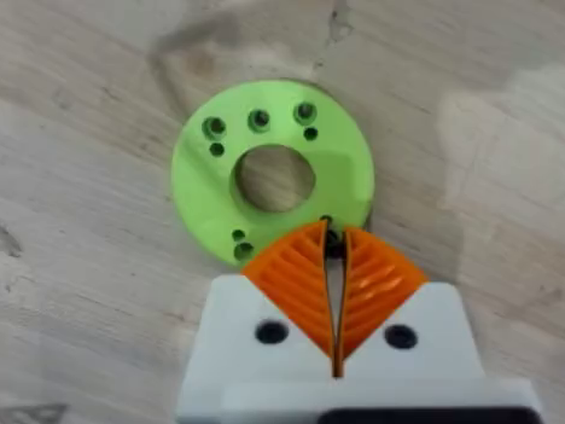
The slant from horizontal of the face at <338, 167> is 2°.
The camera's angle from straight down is 20°.
